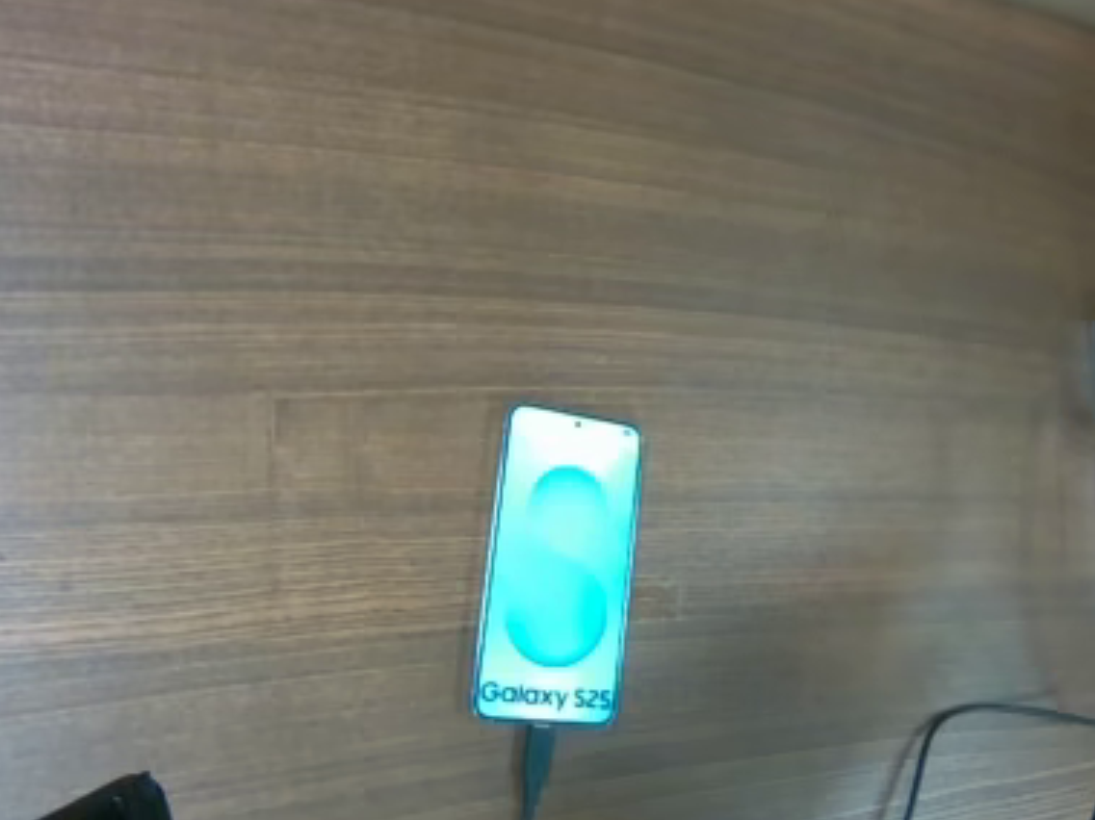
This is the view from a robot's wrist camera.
Operator: Tell me if the phone near column 567, row 498 would slide into a 13 cm opening without touching the sides. Yes or no?
Robot: yes
Operator: how long the phone near column 567, row 498 is? No need to be exact.
Robot: about 14 cm
Operator: What depth does the camera see the phone near column 567, row 498 at? No need to be exact.
Robot: about 45 cm
